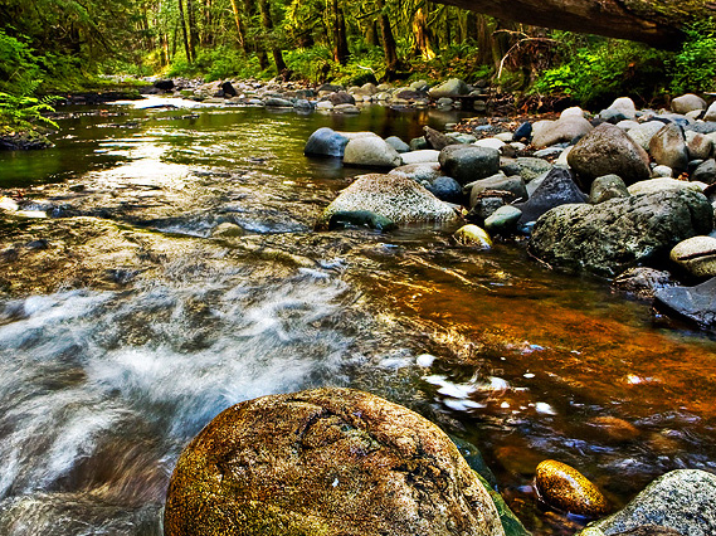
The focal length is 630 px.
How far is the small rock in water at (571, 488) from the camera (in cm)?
214.1
